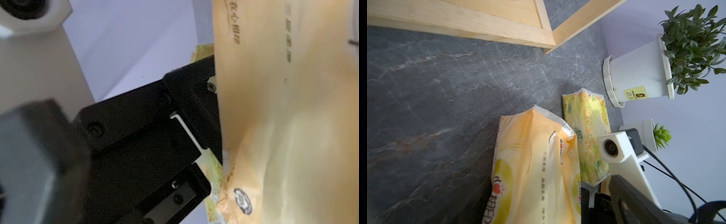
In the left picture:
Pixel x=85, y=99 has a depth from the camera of 6.5in.
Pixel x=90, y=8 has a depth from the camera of 30.8in.
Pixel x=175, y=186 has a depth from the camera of 6.8in.
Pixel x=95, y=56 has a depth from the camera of 30.7in.
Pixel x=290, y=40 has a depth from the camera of 2.6in.
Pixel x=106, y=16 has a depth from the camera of 30.8in.
